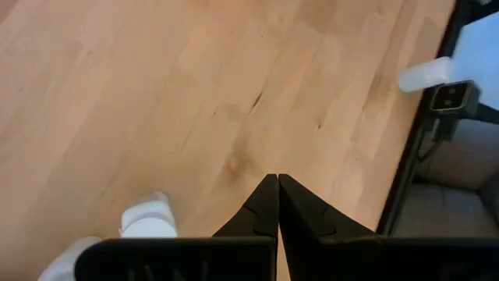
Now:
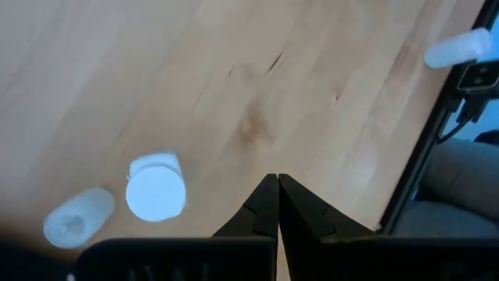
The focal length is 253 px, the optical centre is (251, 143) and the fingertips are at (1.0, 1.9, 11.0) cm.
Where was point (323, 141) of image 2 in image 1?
[309, 169]
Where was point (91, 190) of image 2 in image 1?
[84, 240]
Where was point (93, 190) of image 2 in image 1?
[85, 240]
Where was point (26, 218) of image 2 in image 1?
[23, 272]
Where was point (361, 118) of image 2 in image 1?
[344, 143]
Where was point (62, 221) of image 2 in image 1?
[55, 278]
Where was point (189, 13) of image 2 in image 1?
[173, 60]
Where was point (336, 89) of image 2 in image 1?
[317, 119]
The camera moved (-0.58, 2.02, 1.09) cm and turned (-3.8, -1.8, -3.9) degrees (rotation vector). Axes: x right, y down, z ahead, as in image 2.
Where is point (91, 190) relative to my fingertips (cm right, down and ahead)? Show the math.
Match in image 1: (84, 240)
Lens distortion: small
With the camera's turn undone = (84, 240) rotated by (3.8, 1.8, 3.9) degrees = (93, 209)
Parallax in y = 209 − 190 = 19 px
Pixels from centre = 209 − 143 = 66 px
Depth = (focal length × move down − pixels from centre × move ahead) ÷ parallax = (253 × 2.02 − 66 × 1.09) ÷ 19 = (511.06 − 71.94) ÷ 19 = 439.12 ÷ 19 = 23.1 cm
Right of the camera ≈ -14.8 cm
Down from the camera ≈ 4.4 cm
Offset = (right, down, depth) − fingertips = (-14.8, 4.4, 23.1) − (1.0, 1.9, 11.0) = (-15.8, 2.5, 12.1) cm
Would the fingertips close on that exact spot? no
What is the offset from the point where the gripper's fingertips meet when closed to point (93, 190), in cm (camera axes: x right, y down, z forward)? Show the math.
Match in image 1: (85, 240)
Lens distortion: small
With the camera's turn undone = (85, 240) rotated by (3.8, 1.8, 3.9) degrees = (94, 209)
Parallax in y = 209 − 190 = 19 px
Pixels from centre = 209 − 143 = 66 px
Depth = (focal length × move down − pixels from centre × move ahead) ÷ parallax = (253 × 2.02 − 66 × 1.09) ÷ 19 = (511.06 − 71.94) ÷ 19 = 439.12 ÷ 19 = 23.1 cm
Right of the camera ≈ -14.6 cm
Down from the camera ≈ 4.4 cm
Offset = (right, down, depth) − fingertips = (-14.6, 4.4, 23.1) − (1.0, 1.9, 11.0) = (-15.6, 2.5, 12.1) cm
Would the fingertips close on that exact spot? no
